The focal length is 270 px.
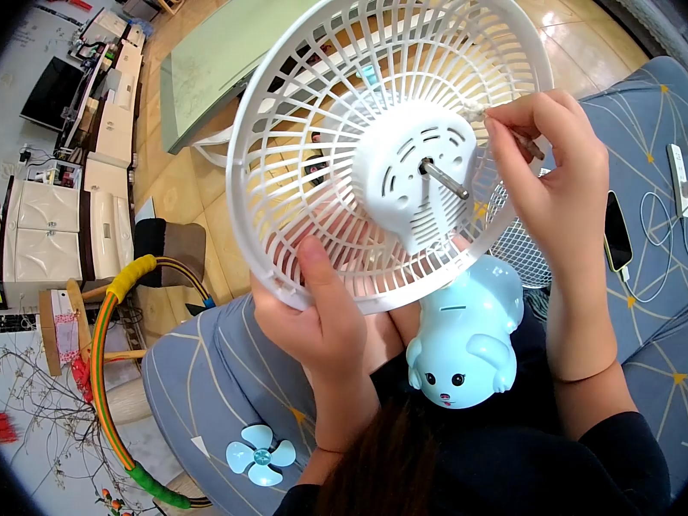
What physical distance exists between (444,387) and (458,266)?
120 mm

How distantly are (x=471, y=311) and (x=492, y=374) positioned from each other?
2.79 inches

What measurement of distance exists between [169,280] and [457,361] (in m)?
1.032

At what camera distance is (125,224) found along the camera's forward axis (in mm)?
1143

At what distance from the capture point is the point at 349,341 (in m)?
0.163

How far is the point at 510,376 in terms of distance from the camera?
0.214 m

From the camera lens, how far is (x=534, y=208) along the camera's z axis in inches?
4.63

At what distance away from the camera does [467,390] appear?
0.720ft

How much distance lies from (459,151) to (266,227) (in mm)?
127

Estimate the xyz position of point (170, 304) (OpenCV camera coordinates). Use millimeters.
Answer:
(-941, 252, 1196)

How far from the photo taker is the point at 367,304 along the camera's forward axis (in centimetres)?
20.5

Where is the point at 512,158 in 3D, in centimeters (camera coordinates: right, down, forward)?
(9.7, -5.7, 12.2)

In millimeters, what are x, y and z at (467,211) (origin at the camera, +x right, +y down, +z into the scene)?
(100, -38, 196)

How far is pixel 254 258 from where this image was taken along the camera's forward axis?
122mm

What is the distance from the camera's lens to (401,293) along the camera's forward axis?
0.704ft

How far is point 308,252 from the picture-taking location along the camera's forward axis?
6.13 inches
